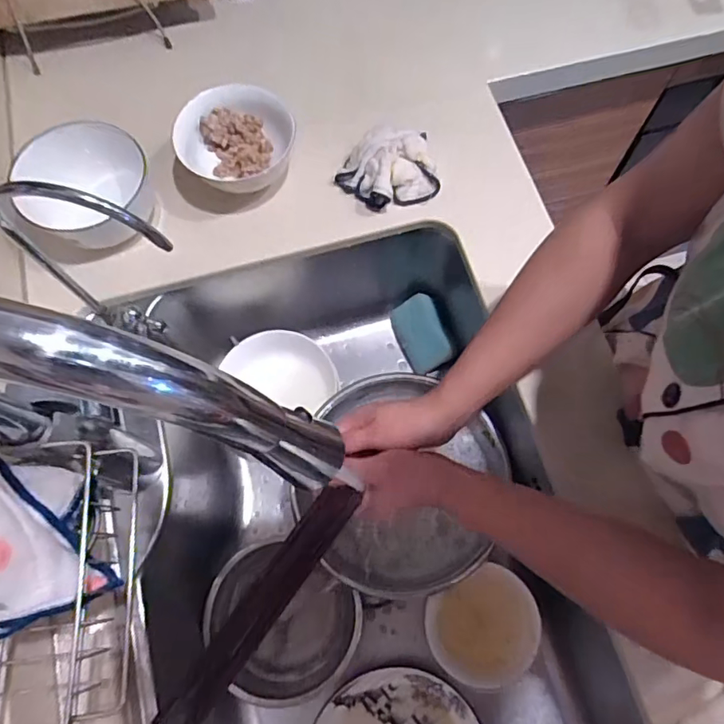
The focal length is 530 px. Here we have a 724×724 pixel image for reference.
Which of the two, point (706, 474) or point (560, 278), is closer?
point (706, 474)

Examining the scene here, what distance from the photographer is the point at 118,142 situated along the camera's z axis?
582 millimetres

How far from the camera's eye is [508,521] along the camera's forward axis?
1.248 ft

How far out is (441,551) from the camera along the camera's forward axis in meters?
0.621

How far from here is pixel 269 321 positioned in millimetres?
725

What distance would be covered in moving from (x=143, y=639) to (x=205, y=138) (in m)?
0.505

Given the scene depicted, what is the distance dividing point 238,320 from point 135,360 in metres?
0.511

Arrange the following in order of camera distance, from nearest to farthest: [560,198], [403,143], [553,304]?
[553,304]
[403,143]
[560,198]

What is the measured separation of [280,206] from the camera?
24.03 inches

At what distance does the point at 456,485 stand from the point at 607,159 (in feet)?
2.444

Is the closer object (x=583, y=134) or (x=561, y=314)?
(x=561, y=314)

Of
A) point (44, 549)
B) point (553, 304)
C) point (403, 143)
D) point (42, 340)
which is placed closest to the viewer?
point (42, 340)

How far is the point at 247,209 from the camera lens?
1.997 feet

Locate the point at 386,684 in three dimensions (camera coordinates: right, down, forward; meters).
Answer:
(0.030, 0.371, 0.598)

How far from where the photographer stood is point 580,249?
0.382 metres

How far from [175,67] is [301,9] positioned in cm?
20.5

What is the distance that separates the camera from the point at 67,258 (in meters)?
0.582

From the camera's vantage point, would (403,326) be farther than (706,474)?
Yes

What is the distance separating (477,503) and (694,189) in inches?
10.61

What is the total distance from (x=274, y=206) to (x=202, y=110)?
0.123 meters

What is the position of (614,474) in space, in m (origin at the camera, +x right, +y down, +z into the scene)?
(0.244, 0.107, 0.485)

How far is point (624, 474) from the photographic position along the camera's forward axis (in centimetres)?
48.1

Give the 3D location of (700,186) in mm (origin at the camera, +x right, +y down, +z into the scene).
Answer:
(229, -118, 338)
